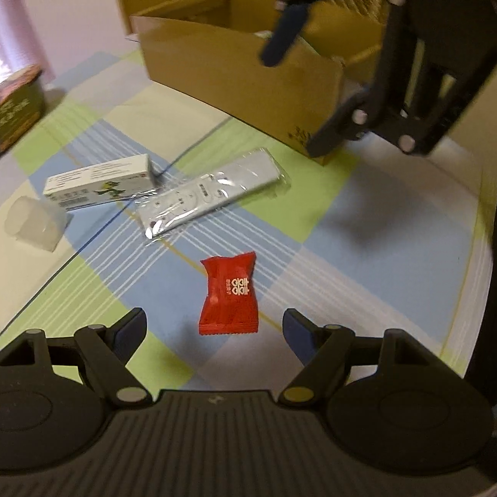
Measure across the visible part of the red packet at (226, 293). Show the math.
Real size: about 6.4 cm
Edges: (226, 257), (228, 333)
Apparent size = sqrt((228 - 226)^2 + (333 - 257)^2) = 76 px
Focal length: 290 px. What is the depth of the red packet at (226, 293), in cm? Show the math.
Distance = focal length * real size / apparent size = 290 * 6.4 / 76 = 24.4 cm
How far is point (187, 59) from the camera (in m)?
0.32
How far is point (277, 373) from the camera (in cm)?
20.3
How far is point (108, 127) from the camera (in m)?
0.37
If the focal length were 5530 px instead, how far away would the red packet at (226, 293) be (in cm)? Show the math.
Distance = focal length * real size / apparent size = 5530 * 6.4 / 76 = 465.7 cm
